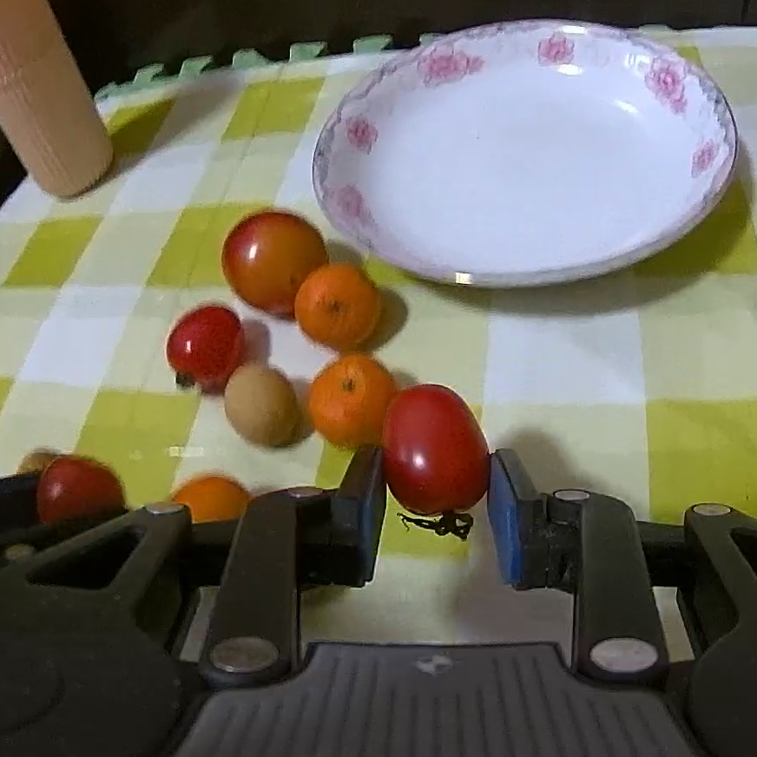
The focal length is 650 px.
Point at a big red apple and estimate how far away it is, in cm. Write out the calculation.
Position in the image: (273, 258)
Edge pixels: (243, 301), (300, 216)
Span in the image = √((300 − 243)² + (301 − 216)²) = 102 px
Actual span ≈ 4.1 cm
Depth = focal length × actual span ÷ span in the image = 650 × 4.1 ÷ 102 = 26.1 cm
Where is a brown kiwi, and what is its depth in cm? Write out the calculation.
Position in the image: (260, 405)
Edge pixels: (262, 365), (262, 445)
Span in the image = 445 − 365 = 80 px
Actual span ≈ 2.9 cm
Depth = focal length × actual span ÷ span in the image = 650 × 2.9 ÷ 80 = 23.6 cm
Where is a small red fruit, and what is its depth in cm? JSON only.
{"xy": [204, 345], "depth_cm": 23.6}
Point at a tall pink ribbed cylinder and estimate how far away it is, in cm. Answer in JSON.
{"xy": [16, 49], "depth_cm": 27.5}
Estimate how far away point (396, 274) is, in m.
0.270
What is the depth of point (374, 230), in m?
0.261
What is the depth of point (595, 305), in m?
0.242
